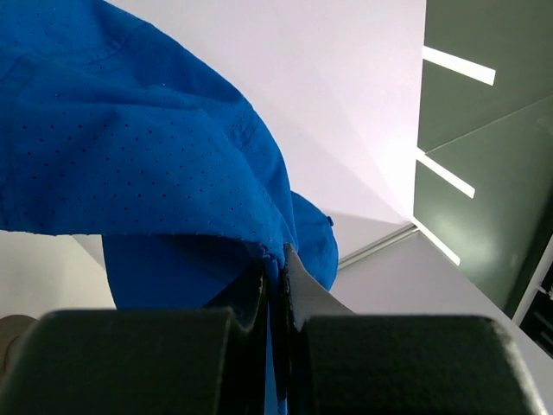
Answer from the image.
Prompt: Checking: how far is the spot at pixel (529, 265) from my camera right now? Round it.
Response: 83 inches

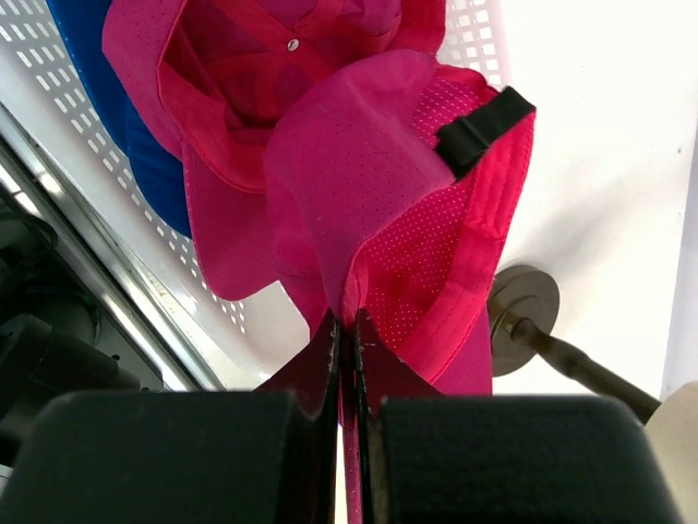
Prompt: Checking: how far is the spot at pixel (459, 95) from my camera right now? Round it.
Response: 7 inches

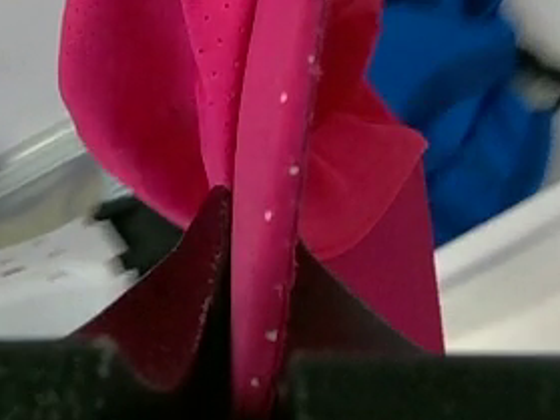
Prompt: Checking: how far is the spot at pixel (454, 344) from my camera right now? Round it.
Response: 21 inches

